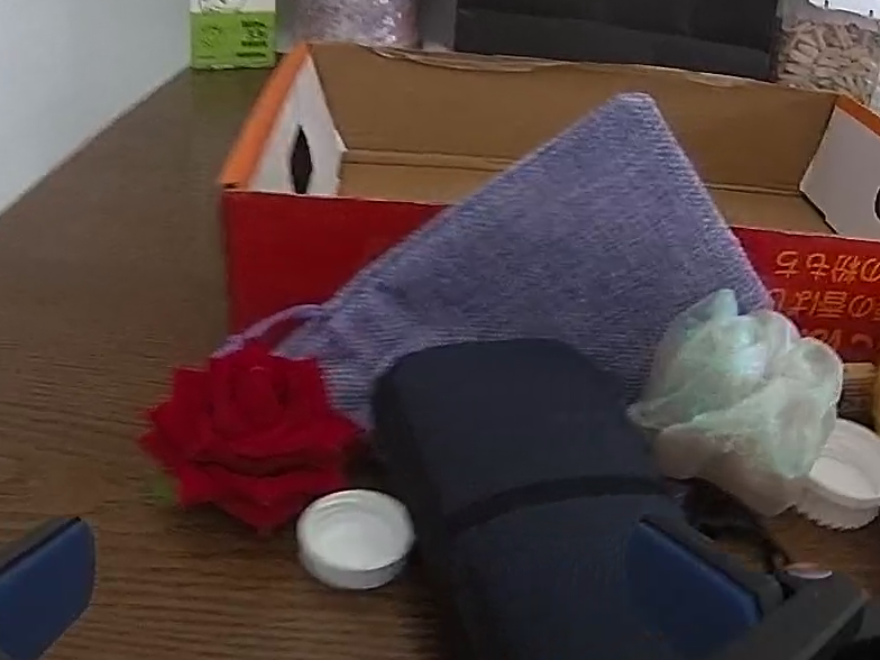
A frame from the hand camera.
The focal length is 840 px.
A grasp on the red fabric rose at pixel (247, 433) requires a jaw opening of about 5 cm.
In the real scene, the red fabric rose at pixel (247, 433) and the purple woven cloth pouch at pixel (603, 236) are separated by 12 cm, point to point.
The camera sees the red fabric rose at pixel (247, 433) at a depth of 23 cm.
